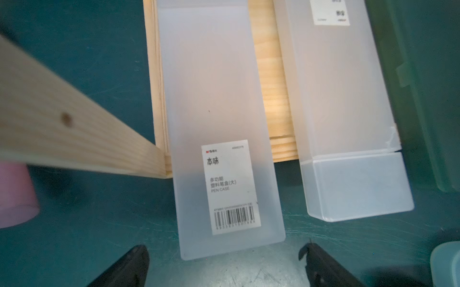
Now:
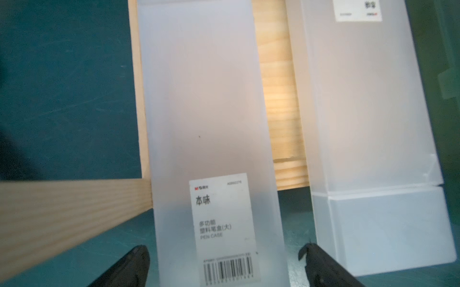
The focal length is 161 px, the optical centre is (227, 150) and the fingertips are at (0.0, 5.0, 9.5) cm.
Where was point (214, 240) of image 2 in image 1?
[223, 193]
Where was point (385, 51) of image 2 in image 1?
[354, 49]
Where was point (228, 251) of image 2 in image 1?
[234, 201]
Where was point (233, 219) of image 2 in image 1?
[237, 176]
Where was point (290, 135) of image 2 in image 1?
[281, 117]
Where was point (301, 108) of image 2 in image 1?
[289, 95]
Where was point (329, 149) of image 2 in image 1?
[313, 125]
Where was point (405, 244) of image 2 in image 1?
[374, 195]
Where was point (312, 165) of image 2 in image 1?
[299, 140]
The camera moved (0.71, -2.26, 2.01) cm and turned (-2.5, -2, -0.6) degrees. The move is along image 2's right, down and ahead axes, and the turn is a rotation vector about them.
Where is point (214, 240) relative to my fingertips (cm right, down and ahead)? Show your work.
In image 1: (223, 193)
Lens distortion: small
Without the rotation = (223, 193) rotated by (2.5, 2, 0.6) degrees = (228, 186)
Disparity in y = 186 − 240 = -54 px
Pixels from centre = 186 − 150 = 36 px
Depth = (focal length × move down − pixels from centre × move ahead) ÷ disparity = (161 × (-2.26) − 36 × 2.01) ÷ (-54) = (-363.86 − 72.36) ÷ (-54) = -436.22 ÷ (-54) = 8.1 cm
Right of the camera ≈ -0.6 cm
Down from the camera ≈ 4.2 cm
Offset = (right, down, depth) − fingertips = (-0.6, 4.2, 8.1) − (0.0, 5.0, 9.5) = (-0.6, -0.8, -1.4) cm
Between the fingers? maybe
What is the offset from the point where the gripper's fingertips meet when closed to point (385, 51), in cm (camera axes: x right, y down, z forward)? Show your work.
In image 1: (354, 49)
Lens distortion: small, but non-square pixels can throw off triangulation
Depth ≈ 11.3 cm
Right of the camera ≈ 11.1 cm
Down from the camera ≈ -6.6 cm
Offset = (right, down, depth) − fingertips = (11.1, -6.6, 11.3) − (0.0, 5.0, 9.5) = (11.1, -11.6, 1.8) cm
Between the fingers? no
